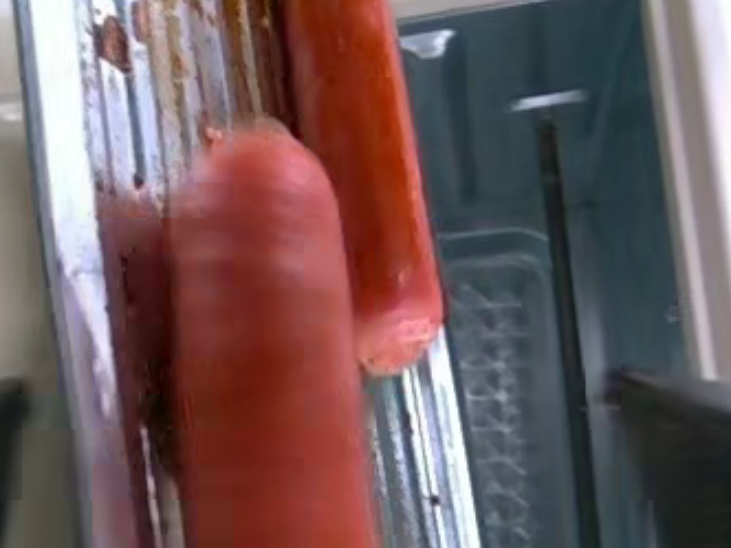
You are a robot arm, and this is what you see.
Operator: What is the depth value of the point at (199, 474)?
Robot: 8 centimeters
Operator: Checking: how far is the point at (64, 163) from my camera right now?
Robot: 9 centimeters
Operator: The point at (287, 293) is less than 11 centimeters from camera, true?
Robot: yes
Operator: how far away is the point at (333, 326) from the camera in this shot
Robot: 9 centimeters
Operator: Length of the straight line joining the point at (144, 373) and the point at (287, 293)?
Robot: 2 centimeters
